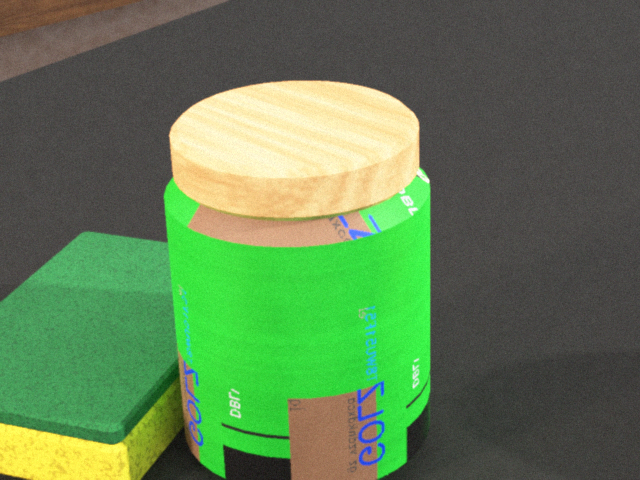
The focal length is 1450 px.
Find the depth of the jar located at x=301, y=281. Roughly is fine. 38 cm.
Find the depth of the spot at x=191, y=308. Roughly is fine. 40 cm.
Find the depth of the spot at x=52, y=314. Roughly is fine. 46 cm.
